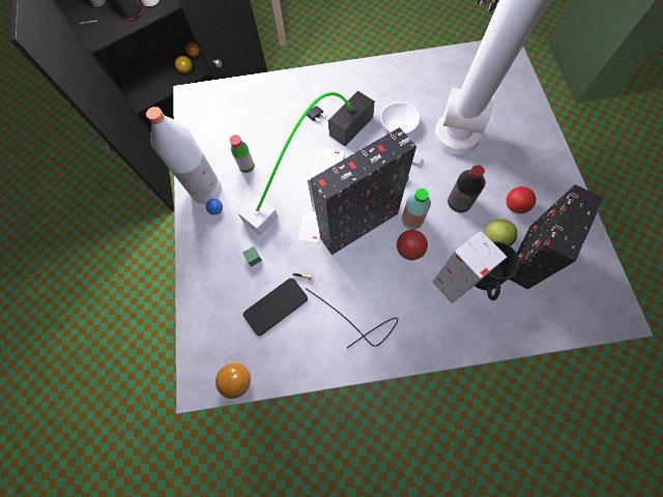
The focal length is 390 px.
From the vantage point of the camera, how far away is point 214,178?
39.95 inches

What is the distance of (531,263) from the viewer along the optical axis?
832 mm

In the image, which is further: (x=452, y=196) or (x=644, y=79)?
(x=644, y=79)

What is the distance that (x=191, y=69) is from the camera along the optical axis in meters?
1.638

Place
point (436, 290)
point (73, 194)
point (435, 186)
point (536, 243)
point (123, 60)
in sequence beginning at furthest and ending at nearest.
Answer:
point (73, 194) > point (123, 60) > point (435, 186) > point (436, 290) > point (536, 243)

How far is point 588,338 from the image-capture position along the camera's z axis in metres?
0.893

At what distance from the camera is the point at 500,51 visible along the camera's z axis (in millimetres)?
706

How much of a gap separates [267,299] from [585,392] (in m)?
1.271

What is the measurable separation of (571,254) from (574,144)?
1.365 metres

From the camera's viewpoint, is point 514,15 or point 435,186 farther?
point 435,186

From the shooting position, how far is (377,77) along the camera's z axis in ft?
3.907

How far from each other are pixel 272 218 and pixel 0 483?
1.452 m

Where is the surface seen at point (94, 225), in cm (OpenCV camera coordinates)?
(-107.7, -10.6, 176.4)

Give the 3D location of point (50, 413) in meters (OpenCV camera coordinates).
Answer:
(-1.075, 0.632, 1.482)

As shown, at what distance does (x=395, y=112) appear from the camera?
1.126 meters

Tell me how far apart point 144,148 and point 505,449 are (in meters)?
1.801

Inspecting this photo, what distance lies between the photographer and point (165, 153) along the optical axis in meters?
0.839

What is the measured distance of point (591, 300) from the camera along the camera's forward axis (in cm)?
92.3

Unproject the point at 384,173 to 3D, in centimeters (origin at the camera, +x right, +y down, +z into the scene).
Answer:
(10.5, -14.8, 76.3)

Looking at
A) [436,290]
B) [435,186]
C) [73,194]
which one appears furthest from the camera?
[73,194]

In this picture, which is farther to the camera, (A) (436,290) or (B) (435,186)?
(B) (435,186)

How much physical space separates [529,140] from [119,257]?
5.398 feet

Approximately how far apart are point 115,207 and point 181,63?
71.5 cm
